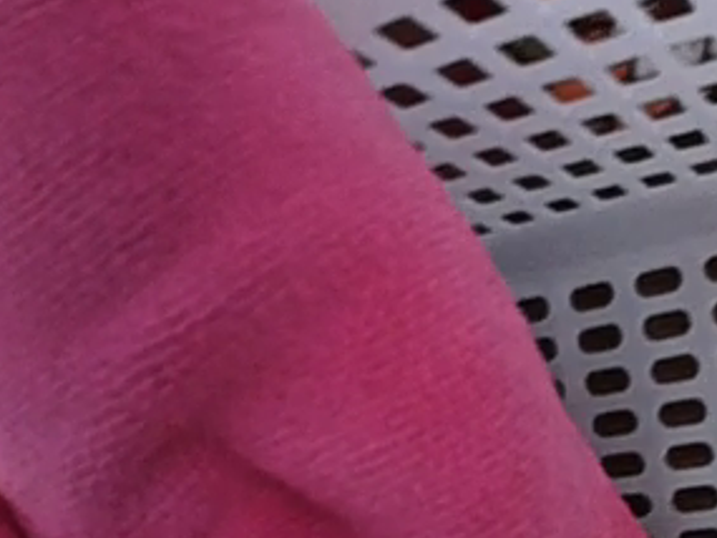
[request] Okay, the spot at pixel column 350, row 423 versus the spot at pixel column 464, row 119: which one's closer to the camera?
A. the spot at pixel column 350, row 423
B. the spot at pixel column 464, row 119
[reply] A
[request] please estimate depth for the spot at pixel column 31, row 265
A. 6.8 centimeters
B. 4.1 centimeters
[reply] A
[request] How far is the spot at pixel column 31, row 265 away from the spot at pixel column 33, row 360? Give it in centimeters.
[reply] 0.8 centimeters
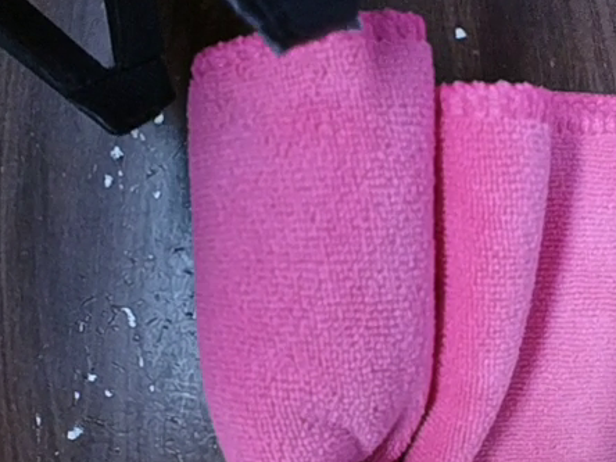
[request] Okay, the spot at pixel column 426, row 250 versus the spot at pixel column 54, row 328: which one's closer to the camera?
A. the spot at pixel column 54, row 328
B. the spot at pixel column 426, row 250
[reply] B
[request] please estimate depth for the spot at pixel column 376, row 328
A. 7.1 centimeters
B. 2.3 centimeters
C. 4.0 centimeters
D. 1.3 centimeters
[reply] A
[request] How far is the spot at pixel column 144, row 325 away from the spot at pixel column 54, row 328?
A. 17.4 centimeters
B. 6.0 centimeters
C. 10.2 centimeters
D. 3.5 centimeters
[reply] D
